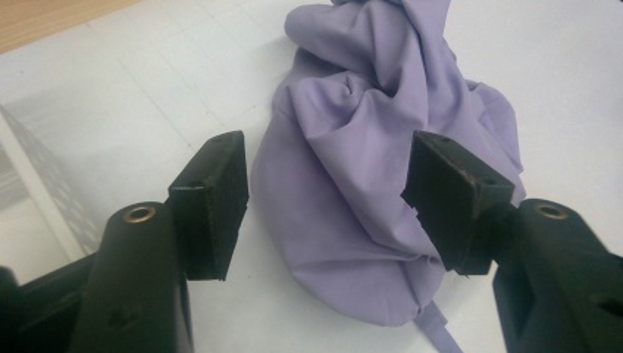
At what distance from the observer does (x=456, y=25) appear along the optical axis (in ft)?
1.09

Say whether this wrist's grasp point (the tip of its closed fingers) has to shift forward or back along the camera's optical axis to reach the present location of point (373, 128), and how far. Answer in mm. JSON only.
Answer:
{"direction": "forward", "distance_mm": 54}

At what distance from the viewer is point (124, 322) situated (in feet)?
0.16

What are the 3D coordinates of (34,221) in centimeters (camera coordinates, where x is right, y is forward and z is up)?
(-17.2, 19.7, -2.8)

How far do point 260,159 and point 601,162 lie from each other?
12.12 inches

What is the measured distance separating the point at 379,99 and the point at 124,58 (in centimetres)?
21.6

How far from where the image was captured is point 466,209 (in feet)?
0.26

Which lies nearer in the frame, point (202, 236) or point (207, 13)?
point (202, 236)

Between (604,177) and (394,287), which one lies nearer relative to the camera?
(394,287)

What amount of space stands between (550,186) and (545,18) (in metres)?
0.22

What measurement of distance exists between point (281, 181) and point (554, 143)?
0.27 meters

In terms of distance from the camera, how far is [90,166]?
21.7 cm

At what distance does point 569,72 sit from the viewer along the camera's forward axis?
329mm

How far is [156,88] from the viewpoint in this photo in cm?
25.0

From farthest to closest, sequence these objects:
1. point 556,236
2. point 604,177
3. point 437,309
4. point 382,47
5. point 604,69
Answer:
point 604,69 > point 604,177 > point 437,309 > point 382,47 > point 556,236

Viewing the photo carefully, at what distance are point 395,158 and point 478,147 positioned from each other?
0.04 metres

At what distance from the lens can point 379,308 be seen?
166 millimetres

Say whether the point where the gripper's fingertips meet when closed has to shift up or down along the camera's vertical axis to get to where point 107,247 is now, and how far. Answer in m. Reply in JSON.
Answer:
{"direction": "down", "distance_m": 0.019}

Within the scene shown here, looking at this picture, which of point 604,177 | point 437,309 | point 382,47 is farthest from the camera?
point 604,177

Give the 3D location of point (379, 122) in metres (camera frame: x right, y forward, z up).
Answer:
(0.035, 0.163, 0.028)

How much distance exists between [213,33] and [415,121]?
21.5cm

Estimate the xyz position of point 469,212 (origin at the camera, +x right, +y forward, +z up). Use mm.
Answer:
(39, 79, -9)

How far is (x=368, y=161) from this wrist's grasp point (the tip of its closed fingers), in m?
0.04

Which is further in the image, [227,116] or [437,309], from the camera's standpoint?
[227,116]

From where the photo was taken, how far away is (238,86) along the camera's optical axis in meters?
0.26

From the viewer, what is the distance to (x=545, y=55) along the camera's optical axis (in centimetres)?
33.5

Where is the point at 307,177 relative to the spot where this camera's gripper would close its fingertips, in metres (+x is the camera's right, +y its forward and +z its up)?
(-0.007, 0.065, -0.005)
